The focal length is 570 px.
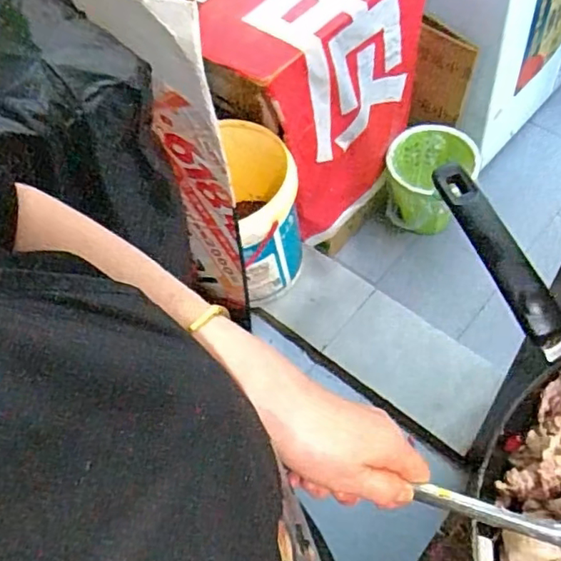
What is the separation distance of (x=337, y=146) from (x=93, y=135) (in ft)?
2.530

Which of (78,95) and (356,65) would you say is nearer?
(78,95)

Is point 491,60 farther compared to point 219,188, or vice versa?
point 491,60

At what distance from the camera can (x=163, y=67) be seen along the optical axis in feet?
2.668

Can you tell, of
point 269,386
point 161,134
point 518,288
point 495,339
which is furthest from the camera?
point 495,339

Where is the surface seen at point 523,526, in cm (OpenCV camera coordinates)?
(14.8, 15.0, 33.3)

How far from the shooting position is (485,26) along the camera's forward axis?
131.8 cm

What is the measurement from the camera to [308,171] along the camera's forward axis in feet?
4.435

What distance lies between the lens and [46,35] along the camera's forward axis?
0.650 metres

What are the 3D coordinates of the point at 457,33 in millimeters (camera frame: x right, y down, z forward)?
(436, -608, 1371)

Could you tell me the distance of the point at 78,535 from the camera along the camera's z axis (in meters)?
0.199

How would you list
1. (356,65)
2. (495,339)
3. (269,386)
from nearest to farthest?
(269,386)
(356,65)
(495,339)

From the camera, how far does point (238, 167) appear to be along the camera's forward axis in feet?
4.396

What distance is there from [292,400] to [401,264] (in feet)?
4.592

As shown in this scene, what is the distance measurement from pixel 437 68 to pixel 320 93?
17.44 inches

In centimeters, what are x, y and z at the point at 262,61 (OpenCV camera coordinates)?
(-3.3, -43.3, 114.7)

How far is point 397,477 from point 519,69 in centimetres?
143.5

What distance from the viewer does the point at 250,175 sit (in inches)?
53.21

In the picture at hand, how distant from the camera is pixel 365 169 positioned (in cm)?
147.9

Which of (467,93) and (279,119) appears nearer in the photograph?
(279,119)

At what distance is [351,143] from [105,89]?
80.2 centimetres

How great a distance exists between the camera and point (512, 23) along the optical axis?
1314 millimetres

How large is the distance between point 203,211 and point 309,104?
0.371m
